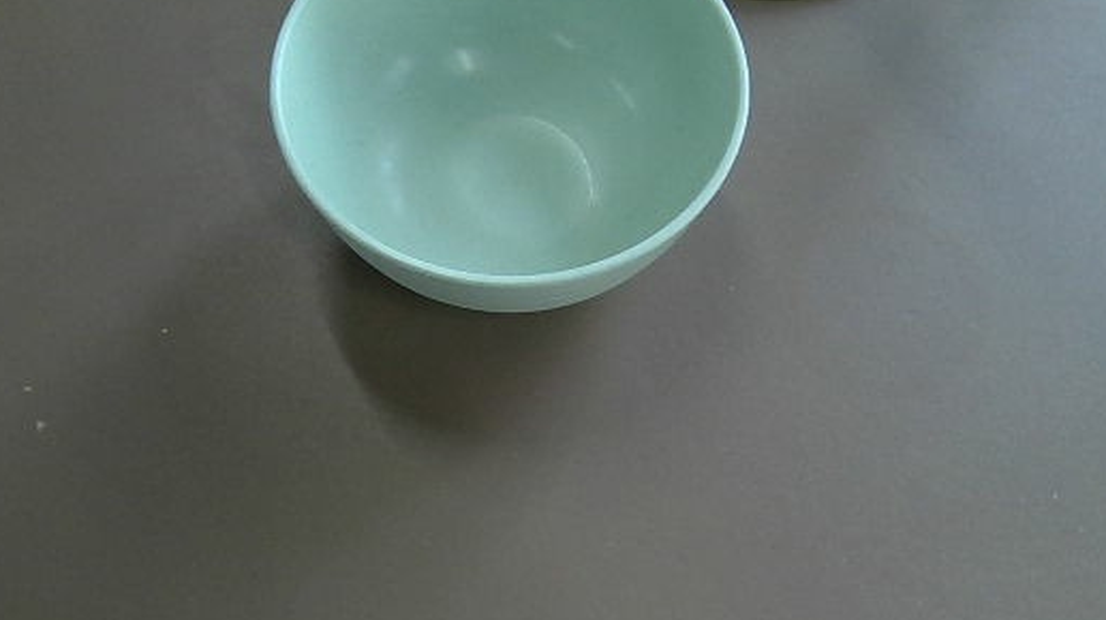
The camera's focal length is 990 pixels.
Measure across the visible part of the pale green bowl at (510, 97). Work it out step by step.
True size ≈ 13.0 cm
Edge pixels: (272, 114), (745, 114)
Size in the image = 745 - 272 = 473 px
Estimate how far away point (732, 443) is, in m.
0.302
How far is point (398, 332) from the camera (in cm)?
31.2
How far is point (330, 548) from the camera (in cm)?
28.9
